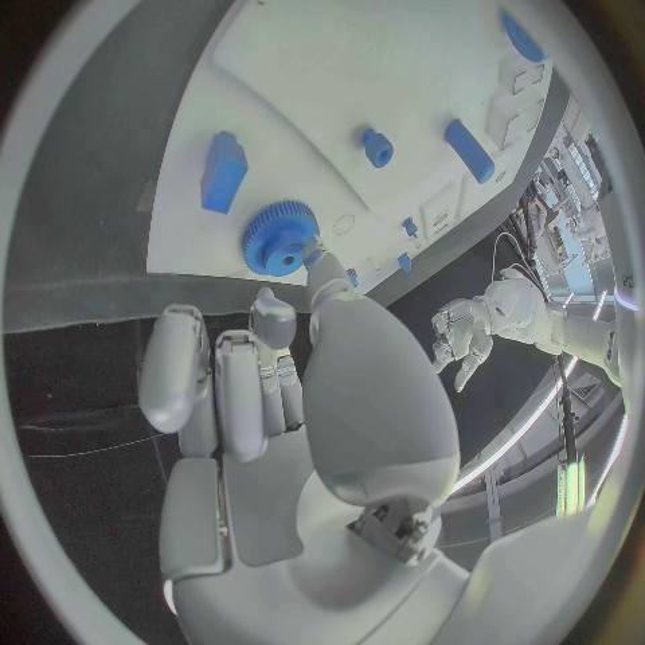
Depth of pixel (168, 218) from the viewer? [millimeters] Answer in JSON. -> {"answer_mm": 78}
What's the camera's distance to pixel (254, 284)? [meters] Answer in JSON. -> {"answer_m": 0.191}
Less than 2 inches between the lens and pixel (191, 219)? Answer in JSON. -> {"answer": false}
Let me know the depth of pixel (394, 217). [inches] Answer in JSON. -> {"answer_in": 7.2}
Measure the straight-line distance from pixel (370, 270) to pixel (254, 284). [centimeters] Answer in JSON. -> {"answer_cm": 19.5}
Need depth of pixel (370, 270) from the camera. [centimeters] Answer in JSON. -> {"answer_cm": 29.6}
